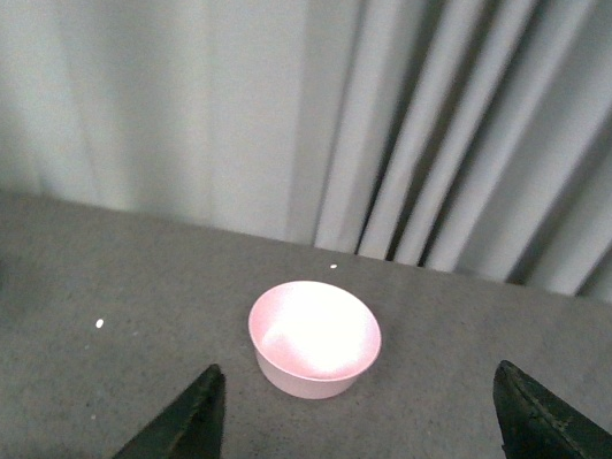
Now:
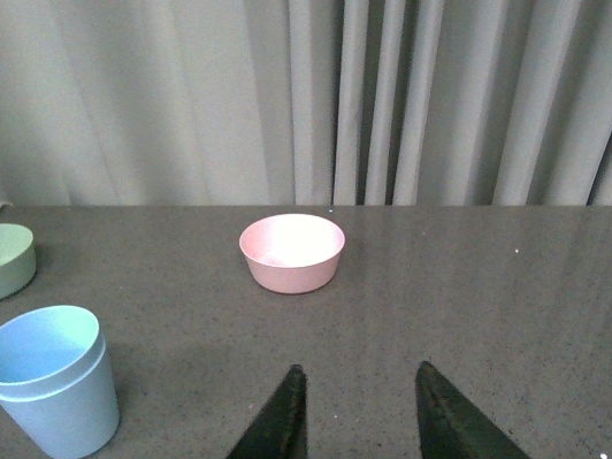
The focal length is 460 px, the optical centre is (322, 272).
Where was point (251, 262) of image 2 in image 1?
[260, 356]
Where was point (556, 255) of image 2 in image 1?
[610, 381]
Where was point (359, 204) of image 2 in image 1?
[389, 259]
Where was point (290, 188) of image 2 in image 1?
[312, 227]
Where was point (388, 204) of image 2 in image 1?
[421, 264]
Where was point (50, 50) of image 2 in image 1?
[36, 3]
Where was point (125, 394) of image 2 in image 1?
out of view
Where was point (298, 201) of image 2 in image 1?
[318, 244]
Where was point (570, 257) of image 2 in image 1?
out of view
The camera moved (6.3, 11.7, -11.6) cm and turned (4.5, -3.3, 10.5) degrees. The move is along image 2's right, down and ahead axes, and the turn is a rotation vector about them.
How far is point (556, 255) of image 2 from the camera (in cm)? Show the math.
Same point in image 1: (610, 381)
Lens distortion: small
Without the rotation = (610, 381) rotated by (-4.5, 3.3, -10.5) degrees = (673, 364)
Parallax in x = 673 - 556 = 117 px
Pixels from centre = 673 - 322 = 351 px
Depth = (focal length · move right - pixels from centre · move ahead) / parallax = (460 · 6.3 - 351 · (-11.6)) / 117 = (2898 - (-4071.6)) / 117 = 6969.6 / 117 = 59.6 cm
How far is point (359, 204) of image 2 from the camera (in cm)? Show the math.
Same point in image 1: (389, 259)
Lens distortion: small
Without the rotation = (389, 259) rotated by (-4.5, 3.3, -10.5) degrees = (416, 280)
Parallax in y = 280 - 204 = 76 px
Pixels from centre = 280 - 272 = 8 px
Depth = (focal length · move down - pixels from centre · move ahead) / parallax = (460 · 11.7 - 8 · (-11.6)) / 76 = (5382 - (-92.8)) / 76 = 5474.8 / 76 = 72.0 cm
